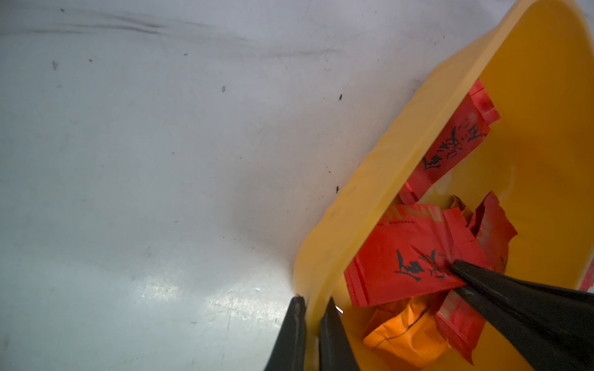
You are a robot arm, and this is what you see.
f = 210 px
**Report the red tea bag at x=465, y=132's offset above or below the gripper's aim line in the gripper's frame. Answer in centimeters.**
5.9 centimeters up

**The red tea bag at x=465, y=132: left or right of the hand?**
right

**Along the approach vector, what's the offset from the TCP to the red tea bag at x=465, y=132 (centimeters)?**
5.5 centimeters

